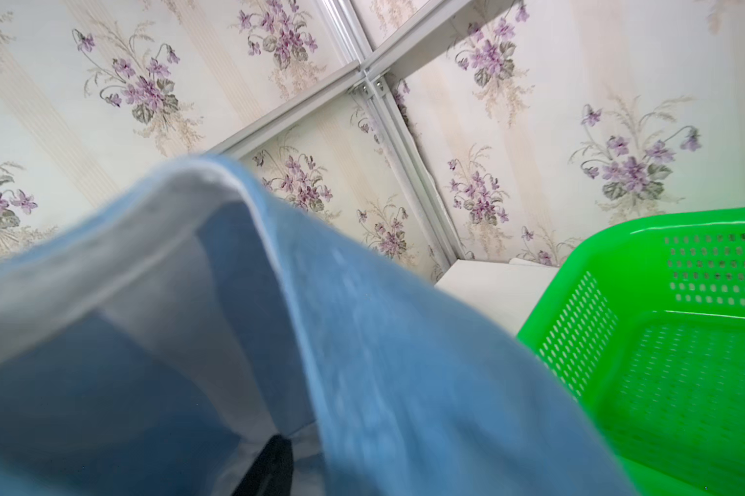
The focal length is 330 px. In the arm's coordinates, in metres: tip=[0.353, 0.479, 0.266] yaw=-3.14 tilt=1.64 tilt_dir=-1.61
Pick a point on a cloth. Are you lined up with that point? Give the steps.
Cloth: pixel (427, 475)
Where the gripper would land if lowered straight down: below the picture
Offset right in the picture ~ 0.025 m
Offset up in the picture ~ -0.026 m, after correcting for the viewing angle (in raw pixels, the point is above the landing spot)
Picture right, in the arm's axes = (cos(yaw), sin(yaw)) = (cos(-3.14), sin(-3.14)) = (-1.000, -0.002)
Picture up, in the arm's axes = (-sin(yaw), cos(yaw)) = (0.002, -1.000)
Move = offset right * picture right + offset up * picture up = 0.025 * (-1.000, -0.002) + (-0.026) * (0.002, -1.000) = (-0.025, 0.026) m
New position = tip + move = (0.353, 0.479) + (-0.025, 0.026) = (0.328, 0.505) m
Length of the move = sqrt((-0.025)**2 + 0.026**2) = 0.036 m
Lined up (within 0.02 m)? 0.036 >= 0.02, so no
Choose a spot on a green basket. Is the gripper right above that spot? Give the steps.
Green basket: pixel (672, 324)
Where the gripper would land if lowered straight down: below the picture
Offset right in the picture ~ 0.232 m
Offset up in the picture ~ 0.226 m
Picture right, in the arm's axes = (cos(yaw), sin(yaw)) = (cos(-3.14), sin(-3.14)) = (-1.000, -0.002)
Picture up, in the arm's axes = (-sin(yaw), cos(yaw)) = (0.002, -1.000)
Move = offset right * picture right + offset up * picture up = 0.232 * (-1.000, -0.002) + 0.226 * (0.002, -1.000) = (-0.232, -0.226) m
New position = tip + move = (0.353, 0.479) + (-0.232, -0.226) = (0.121, 0.253) m
Length of the move = sqrt((-0.232)**2 + (-0.226)**2) = 0.324 m
Lined up (within 0.02 m)? 0.324 >= 0.02, so no
